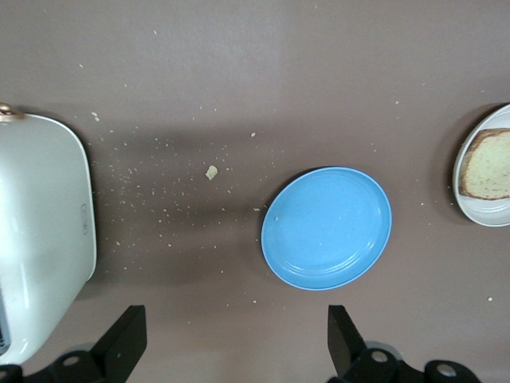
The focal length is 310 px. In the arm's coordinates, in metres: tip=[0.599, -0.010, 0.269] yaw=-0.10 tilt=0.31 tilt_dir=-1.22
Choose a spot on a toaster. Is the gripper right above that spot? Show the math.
Toaster: at (46, 209)
Where the gripper would land: (221, 170)
Offset right in the image ~ -0.166 m
Offset up in the image ~ 0.008 m (measured in the arm's xy plane; from this camera angle, the point appears below the landing spot)
Image right, in the arm's axes = (cos(yaw), sin(yaw)) = (cos(-0.10), sin(-0.10)) = (0.995, -0.100)
Image up, in the arm's axes = (-sin(yaw), cos(yaw)) = (0.100, 0.995)
Move = offset right * image right + offset up * image up = -0.166 * (0.995, -0.100) + 0.008 * (0.100, 0.995) = (-0.164, 0.025) m
Goal = tip + move = (0.599, -0.010) + (-0.164, 0.025) = (0.435, 0.015) m
Distance to move = sqrt((-0.164)**2 + 0.025**2) = 0.166 m
Lined up (within 0.02 m)? 0.166 >= 0.02, so no
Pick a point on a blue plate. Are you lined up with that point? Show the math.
Blue plate: at (327, 227)
Where the gripper would land: (221, 170)
Offset right in the image ~ 0.154 m
Offset up in the image ~ -0.099 m
Image right, in the arm's axes = (cos(yaw), sin(yaw)) = (cos(-0.10), sin(-0.10)) = (0.995, -0.100)
Image up, in the arm's axes = (-sin(yaw), cos(yaw)) = (0.100, 0.995)
Move = offset right * image right + offset up * image up = 0.154 * (0.995, -0.100) + (-0.099) * (0.100, 0.995) = (0.143, -0.114) m
Goal = tip + move = (0.599, -0.010) + (0.143, -0.114) = (0.742, -0.124) m
Distance to move = sqrt(0.143**2 + (-0.114)**2) = 0.183 m
Lined up (within 0.02 m)? 0.183 >= 0.02, so no
